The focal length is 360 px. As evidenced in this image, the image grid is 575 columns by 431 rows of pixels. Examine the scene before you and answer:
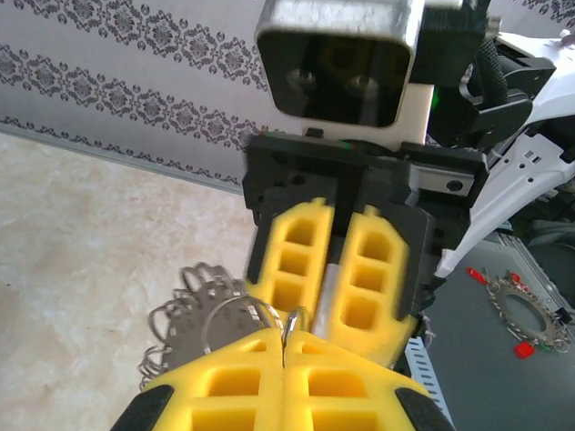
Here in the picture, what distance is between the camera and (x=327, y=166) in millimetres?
146

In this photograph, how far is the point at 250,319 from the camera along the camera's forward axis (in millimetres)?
118

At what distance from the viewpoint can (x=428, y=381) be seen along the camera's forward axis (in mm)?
514

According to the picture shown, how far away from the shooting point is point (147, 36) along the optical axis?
0.575 metres

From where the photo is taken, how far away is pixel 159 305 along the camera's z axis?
45.1 cm

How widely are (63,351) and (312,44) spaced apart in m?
0.414

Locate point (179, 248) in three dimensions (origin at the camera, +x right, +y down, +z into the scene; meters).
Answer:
(-0.161, 0.050, 0.530)

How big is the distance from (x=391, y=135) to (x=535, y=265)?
944 millimetres

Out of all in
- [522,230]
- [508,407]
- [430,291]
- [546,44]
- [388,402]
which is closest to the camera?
[388,402]

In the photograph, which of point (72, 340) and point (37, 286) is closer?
point (72, 340)

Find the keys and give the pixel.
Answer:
[332,280]

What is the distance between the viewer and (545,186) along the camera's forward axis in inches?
15.43

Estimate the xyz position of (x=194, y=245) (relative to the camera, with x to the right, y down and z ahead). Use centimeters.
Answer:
(-14.3, 4.5, 54.6)

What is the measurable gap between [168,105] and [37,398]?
0.494 m

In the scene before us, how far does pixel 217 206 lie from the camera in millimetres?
629

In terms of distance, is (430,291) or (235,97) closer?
(430,291)

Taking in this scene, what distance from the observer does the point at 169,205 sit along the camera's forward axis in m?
0.588

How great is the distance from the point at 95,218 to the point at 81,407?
264 mm

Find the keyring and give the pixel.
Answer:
[228, 311]
